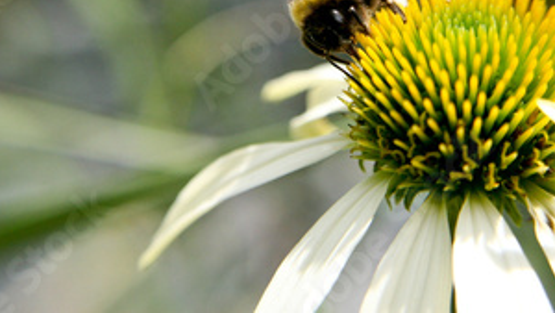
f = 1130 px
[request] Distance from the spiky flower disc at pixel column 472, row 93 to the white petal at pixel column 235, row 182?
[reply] 2.9 cm
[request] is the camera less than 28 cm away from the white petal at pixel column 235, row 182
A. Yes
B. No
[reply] A
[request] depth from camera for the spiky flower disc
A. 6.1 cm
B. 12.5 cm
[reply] B
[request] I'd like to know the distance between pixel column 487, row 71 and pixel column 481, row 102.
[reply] 0.4 cm
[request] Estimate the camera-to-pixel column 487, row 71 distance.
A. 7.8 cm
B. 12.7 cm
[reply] B
